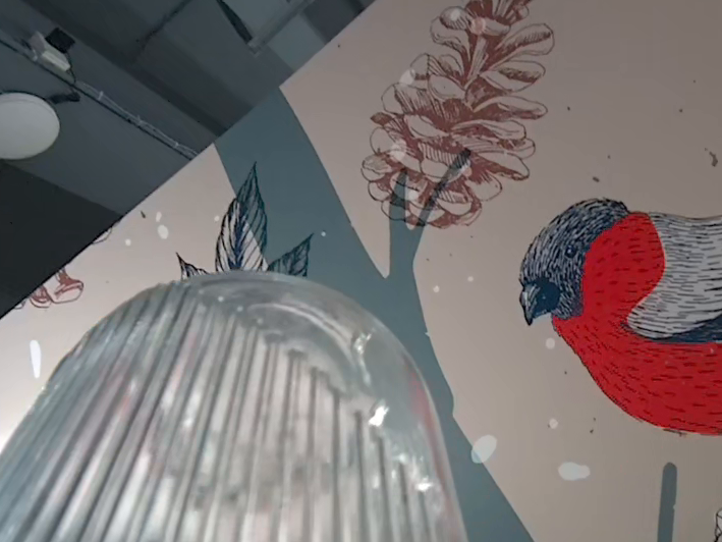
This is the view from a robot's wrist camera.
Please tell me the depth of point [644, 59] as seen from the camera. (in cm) 56.3
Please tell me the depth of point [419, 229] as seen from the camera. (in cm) 62.1
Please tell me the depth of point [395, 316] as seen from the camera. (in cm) 61.1
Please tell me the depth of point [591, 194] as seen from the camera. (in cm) 55.8
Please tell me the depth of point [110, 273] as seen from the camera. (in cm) 75.6
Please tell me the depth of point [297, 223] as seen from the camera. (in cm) 67.7
